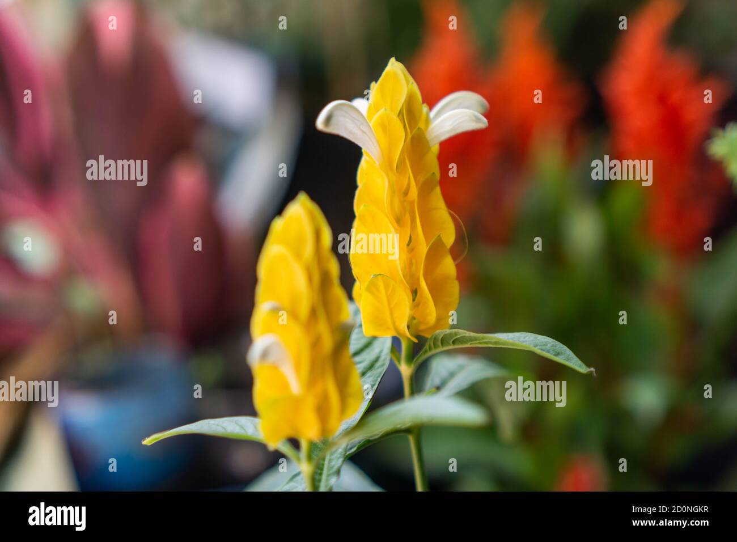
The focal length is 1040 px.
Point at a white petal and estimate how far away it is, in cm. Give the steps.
Location: (348, 126)
Endpoints: (324, 107), (380, 149)
Size in the image = sqrt((380 - 324)**2 + (149 - 107)**2) = 70 px
Physical size ~ 2.4 cm
Depth = focal length * physical size / size in the image = 1040 * 2.4 / 70 = 35.7 cm
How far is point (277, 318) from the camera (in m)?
0.348
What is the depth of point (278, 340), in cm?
34.0
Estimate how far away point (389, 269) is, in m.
0.370
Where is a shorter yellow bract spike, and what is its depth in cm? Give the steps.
Location: (301, 331)
Endpoints: (297, 197), (306, 438)
Size in the image = sqrt((306 - 297)**2 + (438 - 197)**2) = 241 px
Physical size ~ 8.0 cm
Depth = focal length * physical size / size in the image = 1040 * 8.0 / 241 = 34.5 cm
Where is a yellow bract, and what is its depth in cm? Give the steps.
Location: (405, 215)
Endpoints: (392, 58), (410, 337)
Size in the image = sqrt((410 - 392)**2 + (337 - 58)**2) = 280 px
Physical size ~ 9.9 cm
Depth = focal length * physical size / size in the image = 1040 * 9.9 / 280 = 36.8 cm
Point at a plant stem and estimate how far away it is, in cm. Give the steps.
Location: (414, 431)
Endpoints: (404, 338), (422, 490)
Size in the image = sqrt((422 - 404)**2 + (490 - 338)**2) = 153 px
Physical size ~ 5.7 cm
Depth = focal length * physical size / size in the image = 1040 * 5.7 / 153 = 38.7 cm
